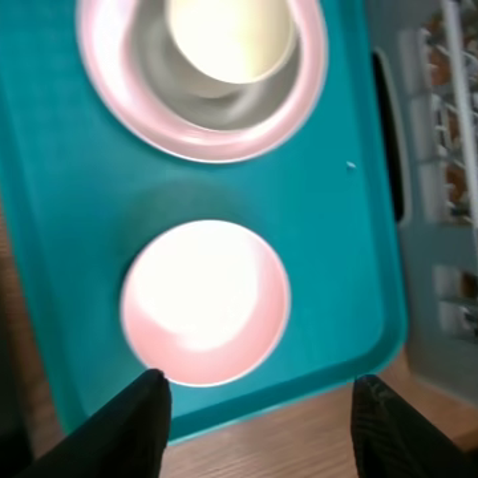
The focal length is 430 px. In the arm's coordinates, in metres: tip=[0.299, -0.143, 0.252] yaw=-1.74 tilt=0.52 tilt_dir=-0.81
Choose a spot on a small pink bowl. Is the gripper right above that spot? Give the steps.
Small pink bowl: at (206, 290)
Spot straight below the gripper: (158, 269)
Offset right in the image ≈ 0.039 m
Offset up in the image ≈ -0.019 m
Image right, in the arm's axes = (cos(yaw), sin(yaw)) = (cos(-1.74), sin(-1.74)) = (-0.168, -0.986)
Image up, in the arm's axes = (-sin(yaw), cos(yaw)) = (0.986, -0.168)
Move = offset right × image right + offset up × image up = 0.039 × (-0.168, -0.986) + (-0.019) × (0.986, -0.168) = (-0.025, -0.035) m
Goal = tip + move = (0.299, -0.143) + (-0.025, -0.035) = (0.274, -0.178) m
Distance to move = √((-0.025)² + (-0.035)²) = 0.043 m
Lined up (within 0.02 m)? 0.043 ≥ 0.02, so no
